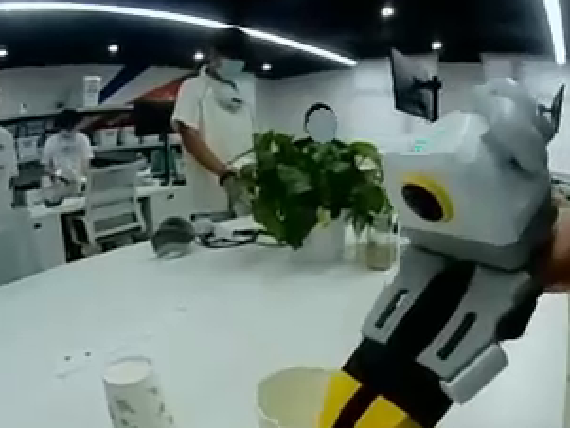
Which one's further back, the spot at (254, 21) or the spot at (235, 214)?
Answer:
It's the spot at (254, 21).
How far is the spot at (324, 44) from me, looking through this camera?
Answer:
The camera is 5.88 m from the spot at (324, 44).
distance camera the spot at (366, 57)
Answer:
6.15 m.
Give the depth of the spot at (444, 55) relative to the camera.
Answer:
Roughly 5.64 m from the viewpoint.
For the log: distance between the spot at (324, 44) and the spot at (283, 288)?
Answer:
5.86 m
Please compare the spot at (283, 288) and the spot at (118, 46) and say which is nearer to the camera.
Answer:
The spot at (283, 288) is nearer.
